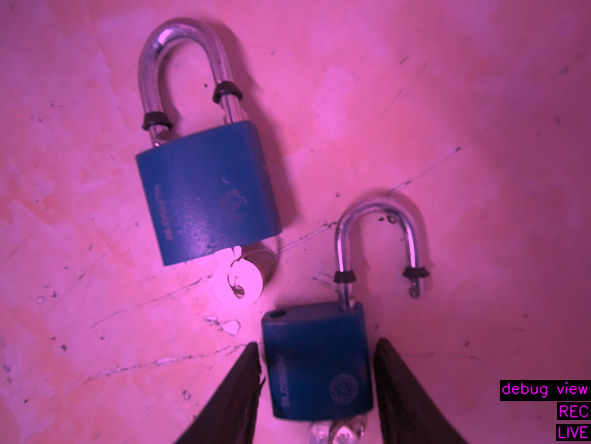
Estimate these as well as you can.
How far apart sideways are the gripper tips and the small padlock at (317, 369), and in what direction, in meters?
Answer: Around 0.002 meters right.
